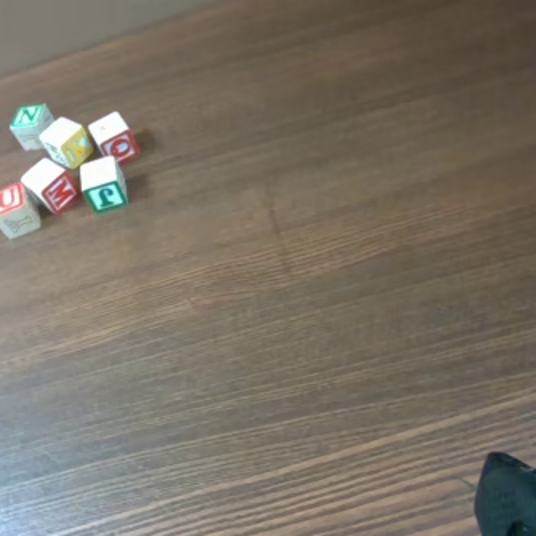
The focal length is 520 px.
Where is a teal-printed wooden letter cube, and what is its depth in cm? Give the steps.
Pixel: (101, 176)
Edges: (95, 160), (111, 208)
Size in pixels = √((111 − 95)² + (208 − 160)²) = 51 px
Real size ≈ 4.1 cm
Distance = focal length × real size ÷ size in pixels = 520 × 4.1 ÷ 51 = 41.8 cm
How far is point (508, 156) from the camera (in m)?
0.386
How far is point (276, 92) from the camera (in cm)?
47.6
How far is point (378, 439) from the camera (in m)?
0.300
